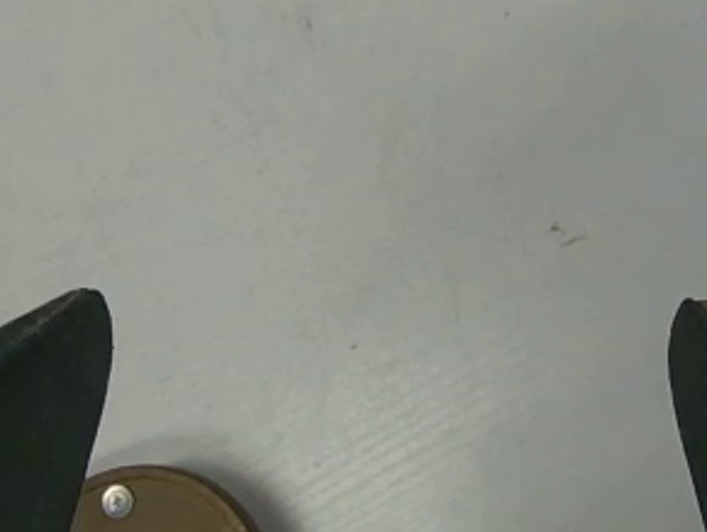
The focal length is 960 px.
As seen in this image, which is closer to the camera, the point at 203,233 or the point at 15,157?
the point at 203,233

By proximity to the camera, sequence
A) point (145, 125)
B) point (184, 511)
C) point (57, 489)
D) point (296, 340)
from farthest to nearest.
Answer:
point (145, 125), point (296, 340), point (184, 511), point (57, 489)

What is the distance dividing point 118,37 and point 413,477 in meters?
0.226

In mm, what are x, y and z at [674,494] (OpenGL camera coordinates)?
(109, -77, -326)

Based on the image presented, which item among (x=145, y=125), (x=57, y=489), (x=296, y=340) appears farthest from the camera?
(x=145, y=125)

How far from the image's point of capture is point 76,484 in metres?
0.139

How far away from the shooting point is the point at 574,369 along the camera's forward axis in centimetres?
34.3

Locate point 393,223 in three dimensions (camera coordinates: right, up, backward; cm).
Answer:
(1.6, 1.7, -37.1)

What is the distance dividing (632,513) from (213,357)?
164mm

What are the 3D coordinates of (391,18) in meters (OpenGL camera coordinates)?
(0.016, 0.102, -0.389)

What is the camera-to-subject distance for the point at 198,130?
0.400 meters

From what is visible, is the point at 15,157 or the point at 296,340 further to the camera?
the point at 15,157

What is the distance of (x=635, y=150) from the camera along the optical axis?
353mm

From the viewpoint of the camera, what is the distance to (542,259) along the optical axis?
35.3 cm

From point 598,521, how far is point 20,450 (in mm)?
255

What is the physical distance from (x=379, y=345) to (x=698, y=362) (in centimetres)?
23.2

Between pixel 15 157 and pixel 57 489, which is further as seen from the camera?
pixel 15 157

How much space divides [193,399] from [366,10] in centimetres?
17.0

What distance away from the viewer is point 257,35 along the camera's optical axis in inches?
15.84

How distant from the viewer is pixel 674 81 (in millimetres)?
354

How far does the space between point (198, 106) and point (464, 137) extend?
0.114 m

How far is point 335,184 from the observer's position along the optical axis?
1.247 feet

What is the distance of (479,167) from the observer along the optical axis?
14.44 inches
